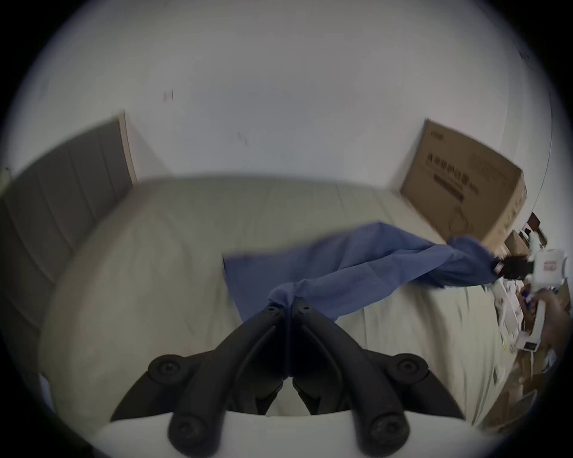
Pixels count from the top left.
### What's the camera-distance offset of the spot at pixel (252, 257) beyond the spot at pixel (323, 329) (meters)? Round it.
0.29

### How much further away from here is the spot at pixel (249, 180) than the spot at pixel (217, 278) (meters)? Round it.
0.36

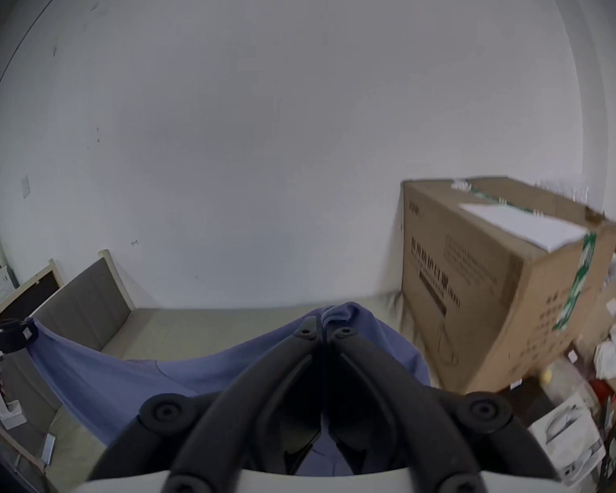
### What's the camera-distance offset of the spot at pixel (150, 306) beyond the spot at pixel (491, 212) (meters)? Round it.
0.68

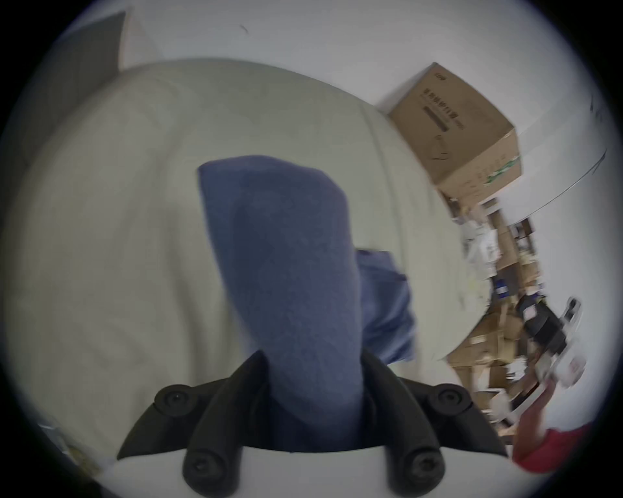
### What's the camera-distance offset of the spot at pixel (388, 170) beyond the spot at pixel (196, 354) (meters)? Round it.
0.33

